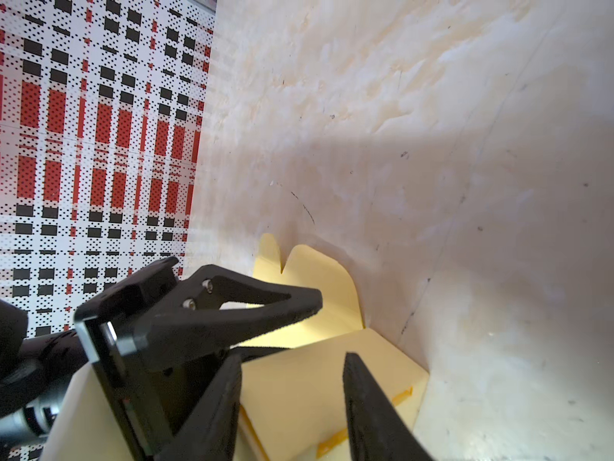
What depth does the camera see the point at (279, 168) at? 27.1 cm
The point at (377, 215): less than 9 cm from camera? Nope
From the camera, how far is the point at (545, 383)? 10.9 cm
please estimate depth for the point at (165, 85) 51.9 cm
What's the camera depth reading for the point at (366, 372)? 8.2 cm
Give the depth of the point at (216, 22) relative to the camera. 48.5 cm
